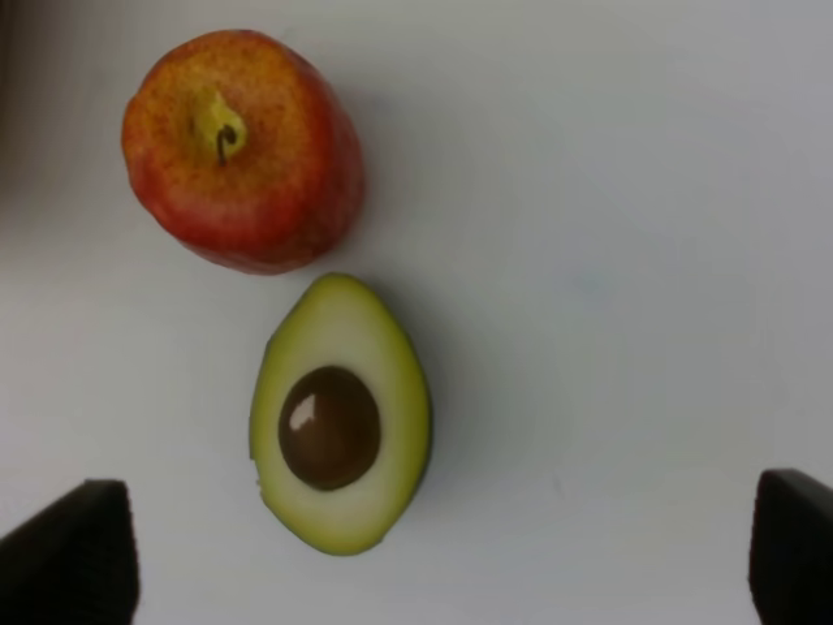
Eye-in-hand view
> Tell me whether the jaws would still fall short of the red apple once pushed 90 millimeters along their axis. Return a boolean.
True
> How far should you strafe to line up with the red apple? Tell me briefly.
It's 57 millimeters to the left.
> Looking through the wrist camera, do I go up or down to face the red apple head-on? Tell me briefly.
Up from the camera's view.
